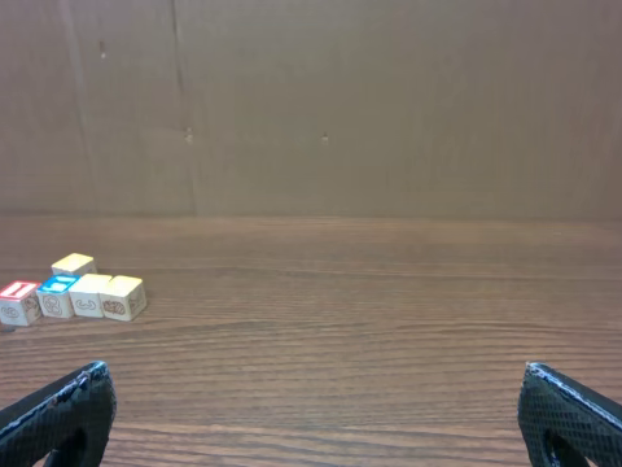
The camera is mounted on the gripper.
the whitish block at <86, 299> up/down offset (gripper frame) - Down by 154 mm
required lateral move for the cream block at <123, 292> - Left
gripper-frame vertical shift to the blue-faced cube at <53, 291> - Down by 146 mm
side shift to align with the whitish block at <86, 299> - Left by 220 mm
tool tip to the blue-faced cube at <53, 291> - 393 mm
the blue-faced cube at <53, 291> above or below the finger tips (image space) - Above
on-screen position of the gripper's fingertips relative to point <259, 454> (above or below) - Above
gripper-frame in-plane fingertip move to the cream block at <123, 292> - Left by 182 mm and down by 146 mm
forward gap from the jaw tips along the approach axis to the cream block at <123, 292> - 264 mm
